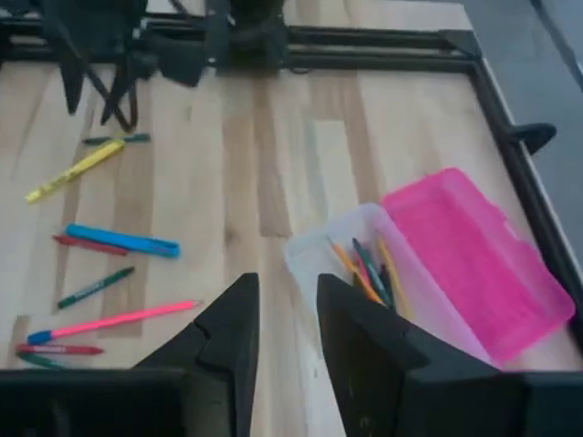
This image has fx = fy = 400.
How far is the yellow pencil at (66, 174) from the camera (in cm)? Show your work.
Real span ≈ 13.7 cm
Edge pixels: (26, 200), (122, 141)
Span in the image = √((122 − 26)² + (200 − 141)²) = 113 px
Depth = focal length × real span / span in the image = 400 × 13.7 / 113 = 48.5 cm
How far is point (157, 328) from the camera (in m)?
0.420
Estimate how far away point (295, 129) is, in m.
0.559
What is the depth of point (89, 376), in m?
0.036
